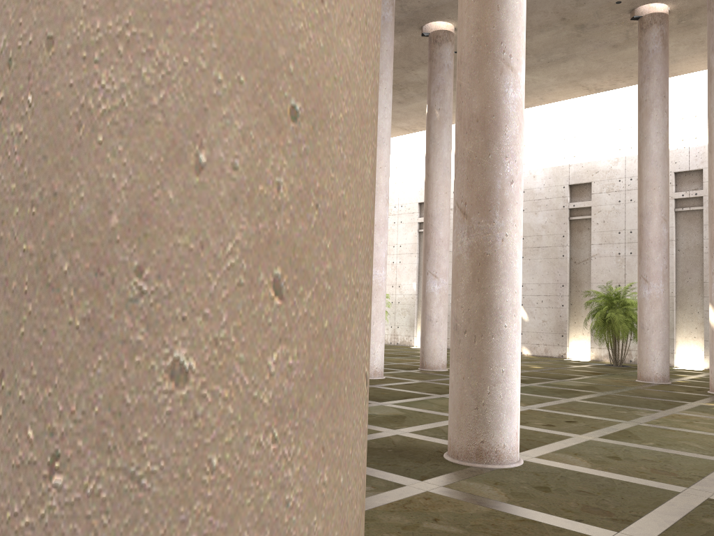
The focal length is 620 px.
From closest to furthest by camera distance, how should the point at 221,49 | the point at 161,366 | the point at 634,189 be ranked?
the point at 161,366 < the point at 221,49 < the point at 634,189

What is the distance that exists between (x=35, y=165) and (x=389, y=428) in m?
8.27

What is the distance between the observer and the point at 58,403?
2.57ft

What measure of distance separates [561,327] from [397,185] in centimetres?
1162

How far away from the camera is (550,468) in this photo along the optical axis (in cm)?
668

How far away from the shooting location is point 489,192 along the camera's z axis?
6.87 meters

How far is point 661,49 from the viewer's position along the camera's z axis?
56.6ft

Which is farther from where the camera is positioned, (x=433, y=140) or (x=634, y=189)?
(x=634, y=189)

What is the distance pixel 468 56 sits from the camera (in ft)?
23.4

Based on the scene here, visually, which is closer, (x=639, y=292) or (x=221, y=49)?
(x=221, y=49)

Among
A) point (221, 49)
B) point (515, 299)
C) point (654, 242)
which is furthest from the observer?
point (654, 242)

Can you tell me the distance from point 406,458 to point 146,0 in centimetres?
665

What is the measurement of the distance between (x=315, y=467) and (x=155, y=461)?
0.80 feet

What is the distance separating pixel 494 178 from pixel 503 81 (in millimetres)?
1114

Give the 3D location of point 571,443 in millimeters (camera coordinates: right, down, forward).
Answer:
(2803, 2293, 8085)

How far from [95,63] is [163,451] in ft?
1.69

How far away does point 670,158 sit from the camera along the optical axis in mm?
23676

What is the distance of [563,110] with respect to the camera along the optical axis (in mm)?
26982

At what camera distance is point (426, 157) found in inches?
742

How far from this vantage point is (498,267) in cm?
680

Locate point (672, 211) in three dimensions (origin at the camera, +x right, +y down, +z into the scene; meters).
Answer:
(11.98, -2.16, 23.47)

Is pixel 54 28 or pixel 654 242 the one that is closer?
pixel 54 28

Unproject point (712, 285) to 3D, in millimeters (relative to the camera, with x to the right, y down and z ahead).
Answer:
(8521, 410, 14831)
